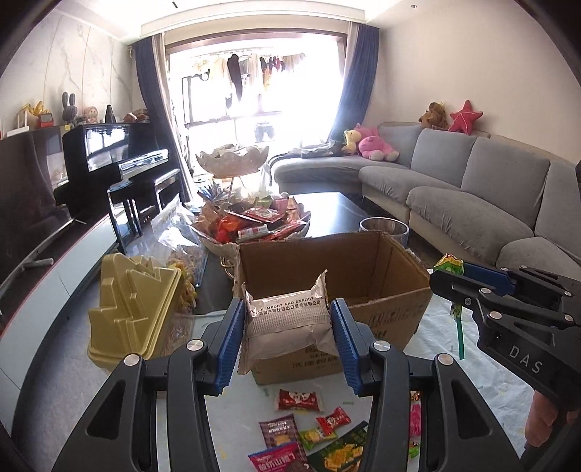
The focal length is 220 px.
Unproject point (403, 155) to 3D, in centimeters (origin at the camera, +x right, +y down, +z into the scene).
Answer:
(116.6, -91.6, 189.3)

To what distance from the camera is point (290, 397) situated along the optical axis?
239 millimetres

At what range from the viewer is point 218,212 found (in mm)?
531

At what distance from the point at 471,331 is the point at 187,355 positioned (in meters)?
0.464

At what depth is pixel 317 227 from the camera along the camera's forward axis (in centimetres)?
71.8

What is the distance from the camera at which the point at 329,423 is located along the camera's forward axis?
0.203 meters

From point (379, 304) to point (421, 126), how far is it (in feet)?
7.477

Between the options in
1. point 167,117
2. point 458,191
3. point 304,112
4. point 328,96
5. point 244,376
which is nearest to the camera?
point 244,376

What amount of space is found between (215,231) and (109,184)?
125.6 cm

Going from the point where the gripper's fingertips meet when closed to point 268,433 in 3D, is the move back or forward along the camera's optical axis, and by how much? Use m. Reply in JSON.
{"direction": "forward", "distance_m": 0.069}

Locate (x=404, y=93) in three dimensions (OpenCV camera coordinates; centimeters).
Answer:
(136.7, -180.8, 189.3)

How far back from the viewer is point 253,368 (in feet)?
0.793

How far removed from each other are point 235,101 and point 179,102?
133.8cm

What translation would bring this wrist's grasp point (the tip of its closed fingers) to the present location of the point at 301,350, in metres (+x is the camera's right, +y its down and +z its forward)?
(0.015, 0.081, 0.100)

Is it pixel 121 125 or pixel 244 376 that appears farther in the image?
pixel 121 125

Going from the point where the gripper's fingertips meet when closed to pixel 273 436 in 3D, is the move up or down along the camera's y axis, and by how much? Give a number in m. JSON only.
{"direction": "down", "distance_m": 0.192}

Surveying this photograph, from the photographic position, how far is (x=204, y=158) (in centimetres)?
47.2

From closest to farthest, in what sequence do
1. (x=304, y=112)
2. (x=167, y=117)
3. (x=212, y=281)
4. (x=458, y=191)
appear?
(x=212, y=281)
(x=458, y=191)
(x=167, y=117)
(x=304, y=112)

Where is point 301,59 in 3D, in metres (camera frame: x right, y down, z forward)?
(0.197, -2.772, 2.422)

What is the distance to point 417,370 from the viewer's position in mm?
62

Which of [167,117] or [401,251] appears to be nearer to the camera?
[401,251]

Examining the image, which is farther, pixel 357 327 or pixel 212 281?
pixel 212 281

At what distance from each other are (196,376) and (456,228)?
111.4 centimetres

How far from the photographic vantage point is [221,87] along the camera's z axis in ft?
8.154

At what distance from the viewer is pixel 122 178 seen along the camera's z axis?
3.776 feet

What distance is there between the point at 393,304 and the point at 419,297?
37 mm

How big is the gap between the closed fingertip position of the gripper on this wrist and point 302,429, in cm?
20.9
